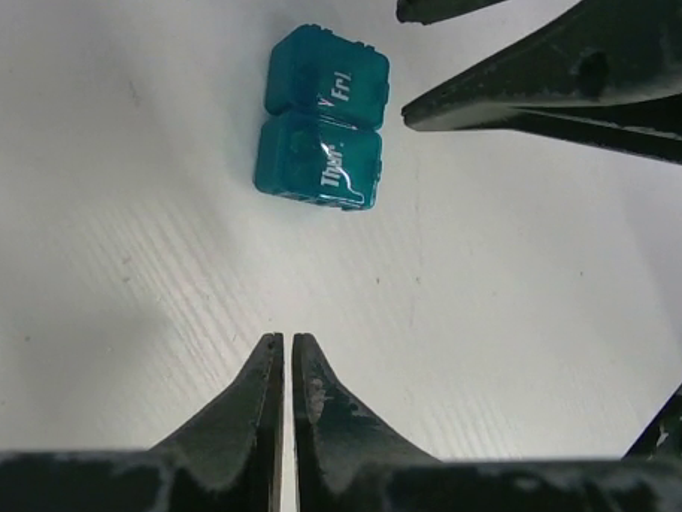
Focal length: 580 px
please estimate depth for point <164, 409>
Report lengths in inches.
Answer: It's about 7.5 inches away.
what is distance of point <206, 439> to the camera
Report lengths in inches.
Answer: Roughly 3.2 inches.
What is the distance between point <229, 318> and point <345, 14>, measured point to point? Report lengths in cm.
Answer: Estimated: 12.7 centimetres.
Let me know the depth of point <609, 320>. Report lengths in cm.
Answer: 32.0 centimetres, roughly.
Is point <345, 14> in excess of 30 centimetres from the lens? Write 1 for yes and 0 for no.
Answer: 0
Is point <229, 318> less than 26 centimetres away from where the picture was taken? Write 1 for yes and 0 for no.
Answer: 1
